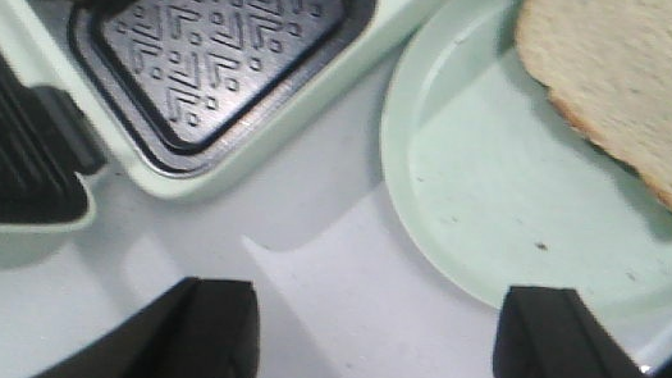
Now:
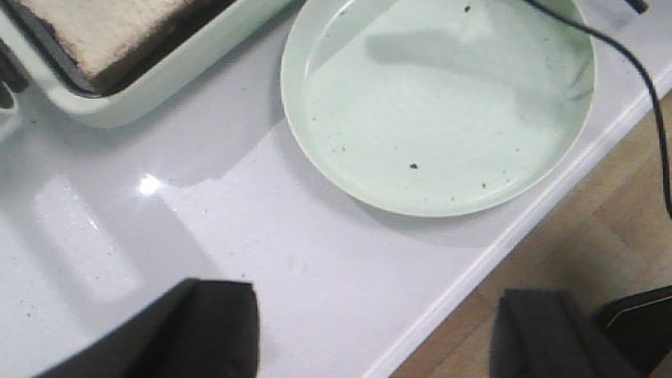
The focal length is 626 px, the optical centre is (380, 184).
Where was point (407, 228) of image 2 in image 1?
hidden
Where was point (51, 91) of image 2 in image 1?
[132, 168]
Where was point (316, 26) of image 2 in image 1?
[426, 65]
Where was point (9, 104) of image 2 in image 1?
[89, 209]
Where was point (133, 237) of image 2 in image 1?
hidden
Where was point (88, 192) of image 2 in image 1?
[179, 254]
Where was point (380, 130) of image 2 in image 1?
[503, 198]
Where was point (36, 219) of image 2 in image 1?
[127, 282]
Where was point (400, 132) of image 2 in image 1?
[526, 202]
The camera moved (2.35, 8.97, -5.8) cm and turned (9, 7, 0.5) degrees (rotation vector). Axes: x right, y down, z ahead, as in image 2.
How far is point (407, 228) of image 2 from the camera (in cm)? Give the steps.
In image 1: hidden, so can't triangulate
Estimated depth ≈ 36.1 cm
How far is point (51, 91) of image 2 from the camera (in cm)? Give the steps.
In image 1: (132, 168)
Lens distortion: small
Corrected for the turn = (132, 168) rotated by (-9, -7, -0.5) degrees = (36, 272)
Disparity in y = 272 - 91 = 181 px
Pixels from centre = 272 - 184 = 88 px
Depth = (focal length * move down - pixels from centre * move ahead) / disparity = (626 * 8.97 - 88 * (-5.8)) / 181 = (5615.22 - (-510.4)) / 181 = 6125.62 / 181 = 33.8 cm
